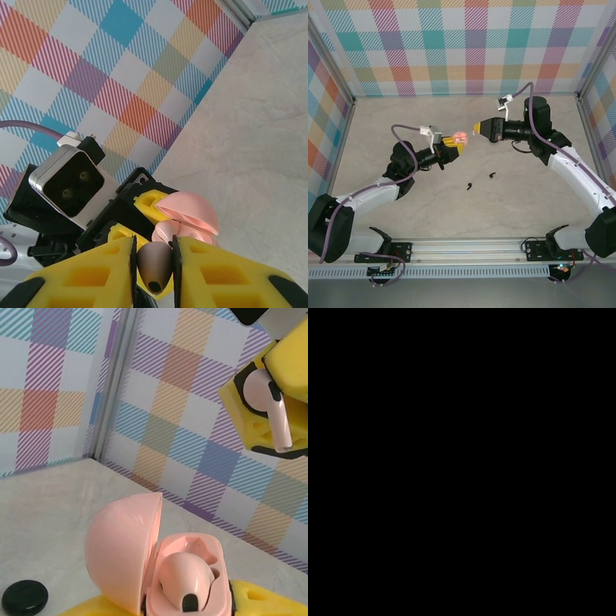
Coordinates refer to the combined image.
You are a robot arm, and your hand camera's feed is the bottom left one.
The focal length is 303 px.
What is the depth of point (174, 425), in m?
0.778
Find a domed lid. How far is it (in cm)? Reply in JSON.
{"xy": [122, 550], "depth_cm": 6.3}
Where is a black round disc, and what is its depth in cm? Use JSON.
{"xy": [24, 598], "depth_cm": 34.8}
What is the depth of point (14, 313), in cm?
50.4
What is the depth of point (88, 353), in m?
0.694
